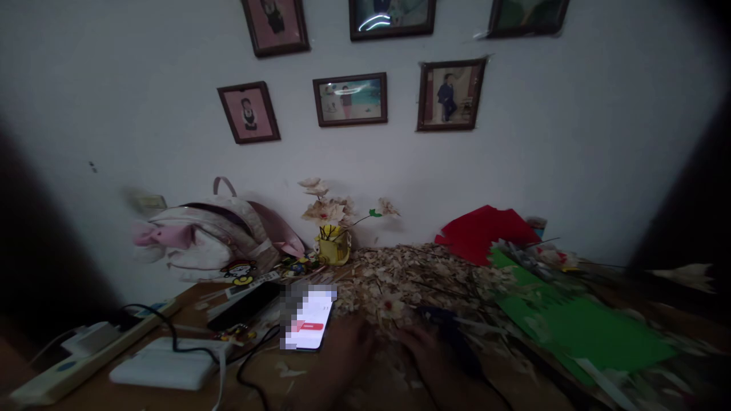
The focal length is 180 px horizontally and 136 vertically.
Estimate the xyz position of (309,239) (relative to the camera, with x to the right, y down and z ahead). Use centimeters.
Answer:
(-20.8, 18.0, 66.8)

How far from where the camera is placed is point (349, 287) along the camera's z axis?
1.551 feet

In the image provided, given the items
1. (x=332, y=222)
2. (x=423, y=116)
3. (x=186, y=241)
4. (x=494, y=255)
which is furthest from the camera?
(x=494, y=255)

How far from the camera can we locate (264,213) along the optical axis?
642 mm

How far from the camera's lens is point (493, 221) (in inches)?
22.47

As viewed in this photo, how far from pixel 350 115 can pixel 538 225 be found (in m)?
0.715

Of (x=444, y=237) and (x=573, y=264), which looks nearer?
(x=573, y=264)

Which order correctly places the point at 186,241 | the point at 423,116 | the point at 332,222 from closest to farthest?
the point at 332,222 → the point at 186,241 → the point at 423,116

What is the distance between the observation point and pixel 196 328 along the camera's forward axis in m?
0.355

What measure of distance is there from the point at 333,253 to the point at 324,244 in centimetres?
4.9

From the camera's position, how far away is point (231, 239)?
1.460ft

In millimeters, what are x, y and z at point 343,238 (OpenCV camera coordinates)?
(-70, 153, 588)

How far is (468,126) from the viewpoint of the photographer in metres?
0.495

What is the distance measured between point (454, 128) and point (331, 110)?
359mm

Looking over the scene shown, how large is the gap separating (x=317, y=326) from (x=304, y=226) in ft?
1.273

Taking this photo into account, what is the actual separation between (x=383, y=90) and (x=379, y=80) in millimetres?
30

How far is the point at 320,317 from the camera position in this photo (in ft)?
1.233

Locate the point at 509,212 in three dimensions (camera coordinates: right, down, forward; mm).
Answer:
(451, 38, 558)

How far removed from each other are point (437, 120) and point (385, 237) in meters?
0.512

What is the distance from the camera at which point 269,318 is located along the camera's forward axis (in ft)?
1.265

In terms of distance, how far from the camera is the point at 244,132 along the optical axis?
0.567 metres

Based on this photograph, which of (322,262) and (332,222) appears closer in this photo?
(332,222)

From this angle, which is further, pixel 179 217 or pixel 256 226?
pixel 256 226
